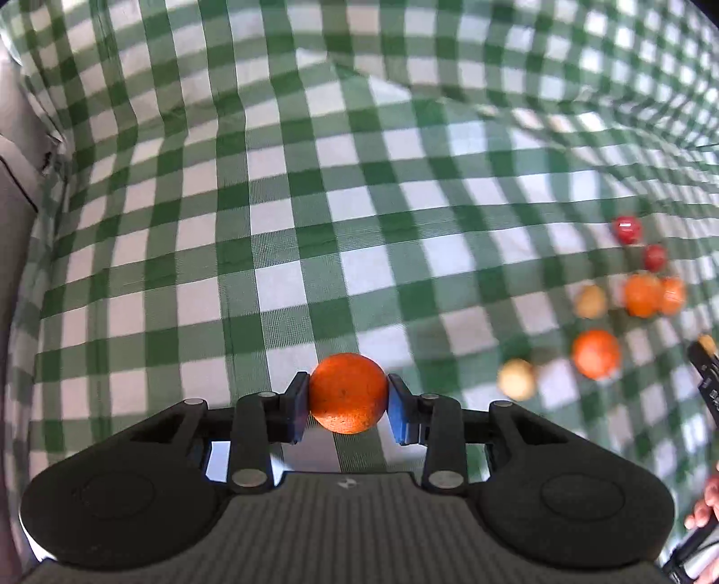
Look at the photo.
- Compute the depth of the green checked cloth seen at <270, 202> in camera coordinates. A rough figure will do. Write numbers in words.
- Twenty-five centimetres.
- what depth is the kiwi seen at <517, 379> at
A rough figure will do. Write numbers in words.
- Twenty centimetres.
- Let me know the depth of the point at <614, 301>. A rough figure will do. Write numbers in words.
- Twenty-four centimetres.
